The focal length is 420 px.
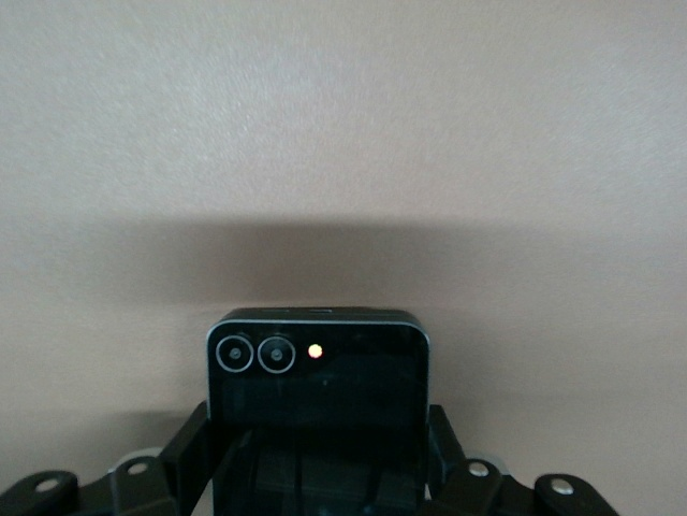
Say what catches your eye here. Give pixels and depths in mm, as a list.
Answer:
- small squarish black phone [317, 376]: 131 mm

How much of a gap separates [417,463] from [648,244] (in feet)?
0.421

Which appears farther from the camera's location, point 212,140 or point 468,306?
point 468,306

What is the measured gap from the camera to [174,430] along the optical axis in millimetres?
152

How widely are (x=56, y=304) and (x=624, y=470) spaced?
0.241 metres

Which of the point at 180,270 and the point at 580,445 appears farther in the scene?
the point at 580,445

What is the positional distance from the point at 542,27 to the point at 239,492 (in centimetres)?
18.7

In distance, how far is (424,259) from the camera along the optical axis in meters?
0.154

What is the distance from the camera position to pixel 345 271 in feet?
0.491

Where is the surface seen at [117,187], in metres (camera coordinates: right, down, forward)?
(-0.074, -0.024, 0.134)

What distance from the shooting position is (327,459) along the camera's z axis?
0.133 meters

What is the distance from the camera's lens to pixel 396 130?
14.3cm

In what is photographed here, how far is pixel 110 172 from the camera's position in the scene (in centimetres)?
13.3

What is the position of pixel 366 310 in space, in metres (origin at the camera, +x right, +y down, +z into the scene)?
(0.007, 0.017, 0.148)

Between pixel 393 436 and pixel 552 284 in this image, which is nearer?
pixel 393 436

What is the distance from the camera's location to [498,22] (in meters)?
0.142

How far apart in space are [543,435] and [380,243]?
0.369ft

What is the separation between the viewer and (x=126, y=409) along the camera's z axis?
14.8cm
